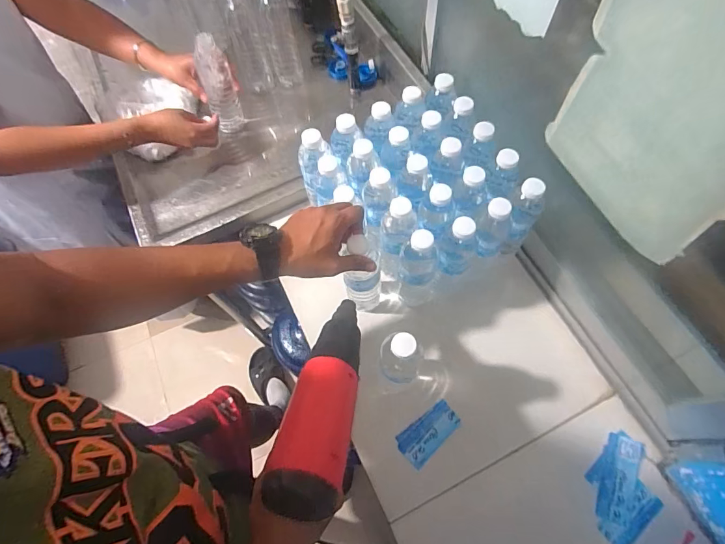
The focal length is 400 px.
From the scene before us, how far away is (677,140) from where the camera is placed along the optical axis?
0.419 m

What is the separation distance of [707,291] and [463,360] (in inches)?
18.83

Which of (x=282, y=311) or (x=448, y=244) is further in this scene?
(x=282, y=311)

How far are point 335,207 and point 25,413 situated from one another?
0.378 meters

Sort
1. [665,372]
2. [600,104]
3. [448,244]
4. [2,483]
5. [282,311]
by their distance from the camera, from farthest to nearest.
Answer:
1. [282,311]
2. [665,372]
3. [448,244]
4. [600,104]
5. [2,483]

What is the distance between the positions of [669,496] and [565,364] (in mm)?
238

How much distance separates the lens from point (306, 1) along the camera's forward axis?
0.971 meters

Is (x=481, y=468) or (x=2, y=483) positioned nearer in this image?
(x=2, y=483)

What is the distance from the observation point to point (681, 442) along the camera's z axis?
1.994 feet

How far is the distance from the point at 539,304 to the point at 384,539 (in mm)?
1093

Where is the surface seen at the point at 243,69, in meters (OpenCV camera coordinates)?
(-0.262, -0.446, 0.883)

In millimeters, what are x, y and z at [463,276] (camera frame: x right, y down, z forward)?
(187, 8, 740)

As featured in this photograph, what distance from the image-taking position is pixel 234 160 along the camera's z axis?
0.854 metres

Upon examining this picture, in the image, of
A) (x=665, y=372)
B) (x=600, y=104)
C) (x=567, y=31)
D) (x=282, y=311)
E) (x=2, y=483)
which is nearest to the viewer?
(x=2, y=483)

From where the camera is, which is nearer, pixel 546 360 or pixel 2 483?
pixel 2 483

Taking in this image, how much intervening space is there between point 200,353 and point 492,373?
132.1 centimetres

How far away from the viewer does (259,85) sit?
911 millimetres

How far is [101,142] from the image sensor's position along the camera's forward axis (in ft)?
2.290

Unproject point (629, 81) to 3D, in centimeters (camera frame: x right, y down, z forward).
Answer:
(29.8, -21.3, 44.7)

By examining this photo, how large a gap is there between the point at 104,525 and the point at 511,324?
2.080 ft

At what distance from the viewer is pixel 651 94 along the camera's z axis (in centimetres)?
43.0

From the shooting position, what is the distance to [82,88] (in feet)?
3.709

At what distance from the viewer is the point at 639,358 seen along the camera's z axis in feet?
2.107
